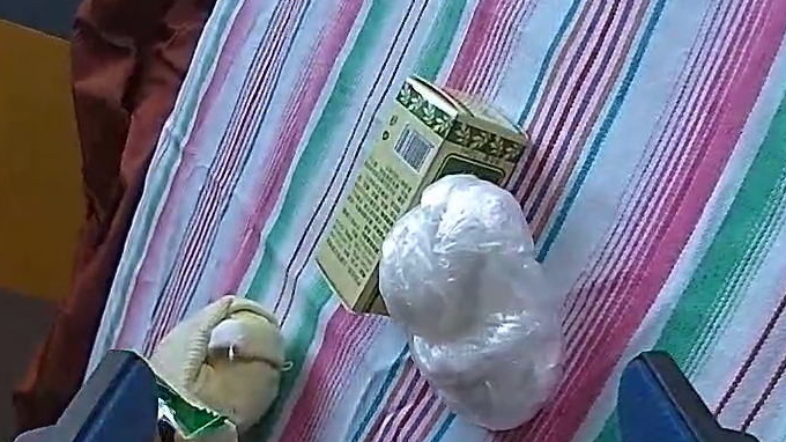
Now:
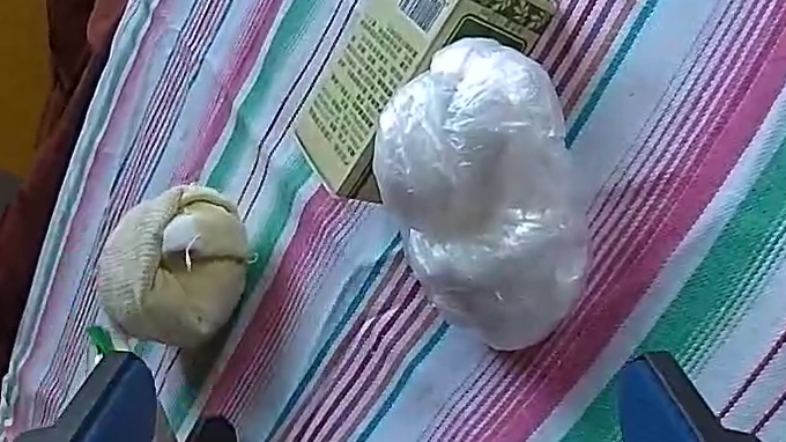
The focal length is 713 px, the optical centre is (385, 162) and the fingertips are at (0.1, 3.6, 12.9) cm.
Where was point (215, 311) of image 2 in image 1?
[248, 410]
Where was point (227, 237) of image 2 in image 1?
[264, 342]
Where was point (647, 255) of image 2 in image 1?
[611, 343]
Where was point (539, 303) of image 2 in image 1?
[521, 391]
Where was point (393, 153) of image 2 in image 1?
[394, 274]
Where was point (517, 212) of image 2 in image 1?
[498, 315]
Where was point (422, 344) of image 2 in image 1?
[434, 432]
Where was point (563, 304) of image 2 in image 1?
[542, 390]
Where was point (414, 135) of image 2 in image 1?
[409, 259]
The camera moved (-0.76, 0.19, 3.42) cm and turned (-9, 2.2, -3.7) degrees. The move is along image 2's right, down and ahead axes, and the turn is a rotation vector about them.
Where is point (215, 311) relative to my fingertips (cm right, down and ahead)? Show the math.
Match in image 1: (248, 410)
Lens distortion: too large to triangulate
Depth ≈ 24.1 cm
Right of the camera ≈ -6.0 cm
Down from the camera ≈ 5.2 cm
From the fingertips = (right, down, depth) - fingertips = (-6.0, 5.2, 24.1) - (0.1, 3.6, 12.9) = (-6.1, 1.6, 11.2) cm
Would closing now pinch that exact spot? no
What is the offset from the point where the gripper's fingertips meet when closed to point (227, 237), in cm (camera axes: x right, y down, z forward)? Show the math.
Match in image 1: (264, 342)
Lens distortion: too large to triangulate
Depth ≈ 23.7 cm
Right of the camera ≈ -5.4 cm
Down from the camera ≈ 2.6 cm
From the fingertips = (right, down, depth) - fingertips = (-5.4, 2.6, 23.7) - (0.1, 3.6, 12.9) = (-5.5, -1.0, 10.8) cm
Would closing now pinch that exact spot? no
